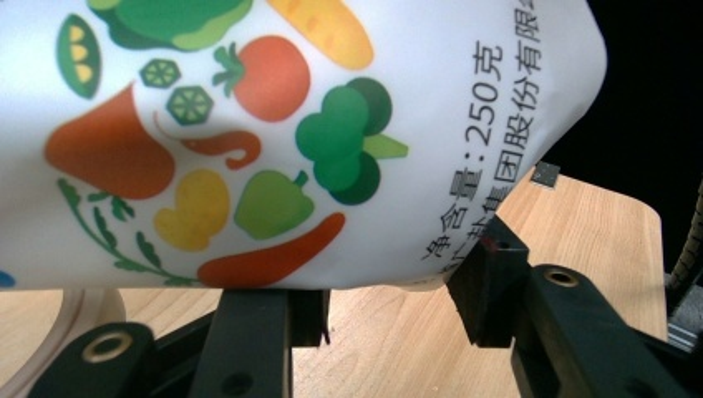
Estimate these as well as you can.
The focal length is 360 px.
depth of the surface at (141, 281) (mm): 60
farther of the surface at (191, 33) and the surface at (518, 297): surface at (518, 297)
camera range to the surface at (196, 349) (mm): 66
